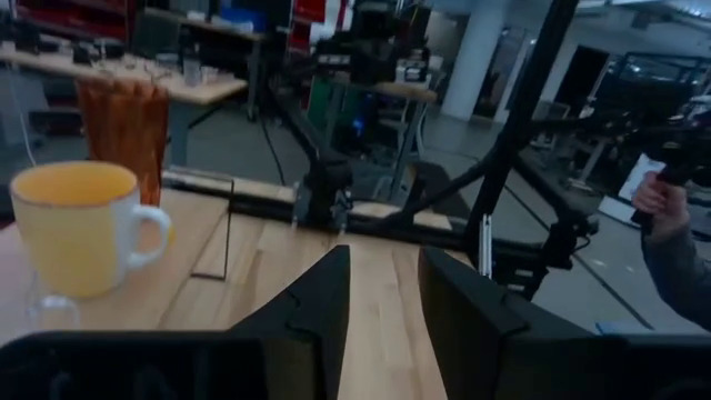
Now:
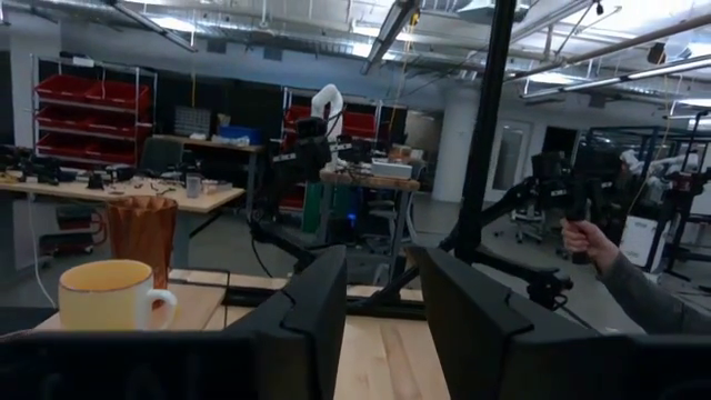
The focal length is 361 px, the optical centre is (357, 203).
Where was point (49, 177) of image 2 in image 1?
[29, 44]
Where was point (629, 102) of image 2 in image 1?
[676, 26]
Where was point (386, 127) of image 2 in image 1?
[405, 27]
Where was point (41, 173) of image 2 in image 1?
[19, 39]
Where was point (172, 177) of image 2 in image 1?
[168, 60]
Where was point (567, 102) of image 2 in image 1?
[608, 19]
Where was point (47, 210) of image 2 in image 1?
[32, 83]
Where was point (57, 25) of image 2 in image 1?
out of view
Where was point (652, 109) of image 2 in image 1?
[700, 37]
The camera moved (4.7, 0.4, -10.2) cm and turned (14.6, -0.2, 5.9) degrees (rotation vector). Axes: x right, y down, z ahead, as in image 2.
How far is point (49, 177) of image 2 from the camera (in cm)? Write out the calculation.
In image 1: (29, 44)
Lens distortion: small
With the camera's turn undone = (29, 44) rotated by (-14.6, 0.2, -5.9) degrees = (43, 176)
Parallax in x = 43 - 49 = -6 px, too small to triangulate
Estimated depth ~ 219.9 cm
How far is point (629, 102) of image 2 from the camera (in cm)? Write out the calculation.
In image 1: (676, 26)
Lens distortion: small
With the camera's turn undone = (676, 26) rotated by (-14.6, 0.2, -5.9) degrees = (635, 101)
Parallax in x = 635 - 629 = 6 px, too small to triangulate
Estimated depth ~ 511.0 cm
